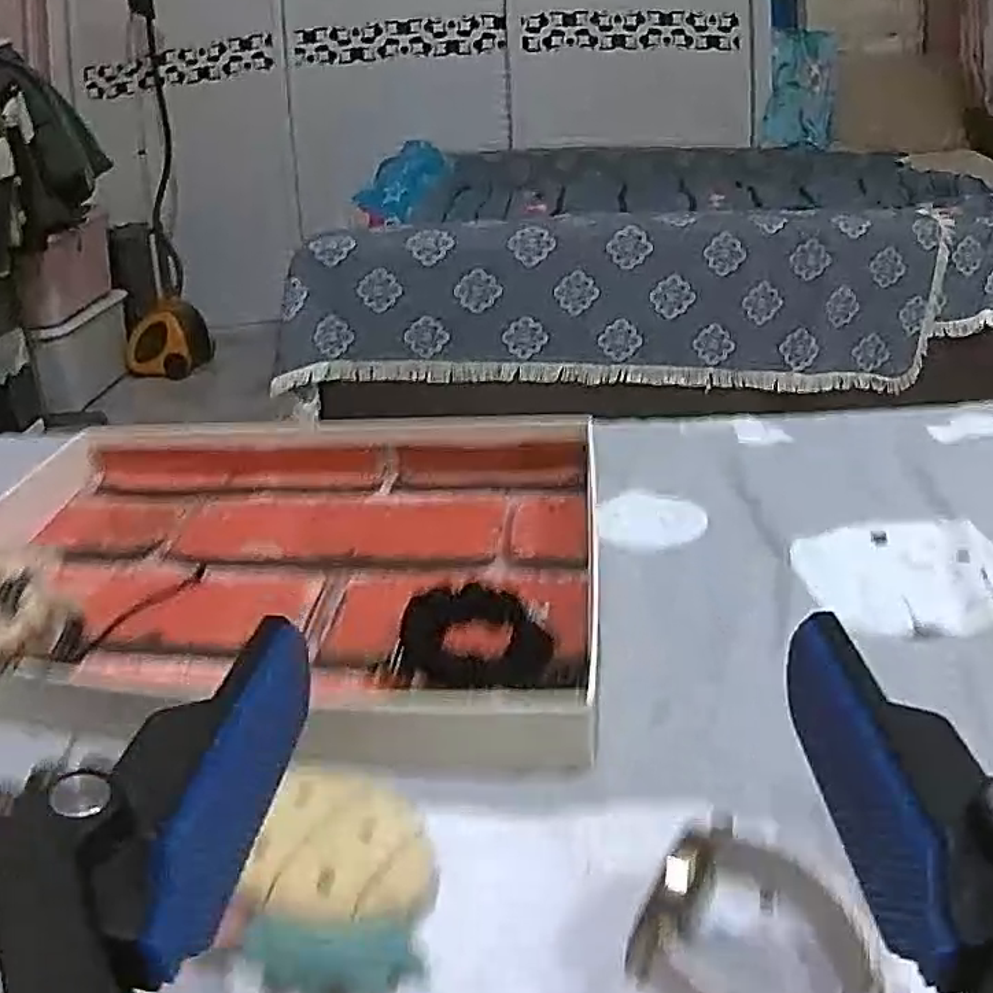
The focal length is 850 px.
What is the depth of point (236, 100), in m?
3.288
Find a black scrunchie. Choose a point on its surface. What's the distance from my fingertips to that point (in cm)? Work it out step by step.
Where the fingertips would meet: at (545, 649), depth: about 12.9 cm
Black scrunchie: at (438, 611), depth: about 34.6 cm
Forward = object depth - fingertip depth = 34.6 - 12.9 = 21.7 cm
Right of the fingertips: about -4.3 cm
Down from the fingertips: about 4.5 cm
Distance = sqrt(forward^2 + right^2 + down^2) = sqrt(21.7^2 + (-4.3)^2 + 4.5^2) = 22.6 cm
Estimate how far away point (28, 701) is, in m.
0.283
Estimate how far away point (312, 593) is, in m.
0.386
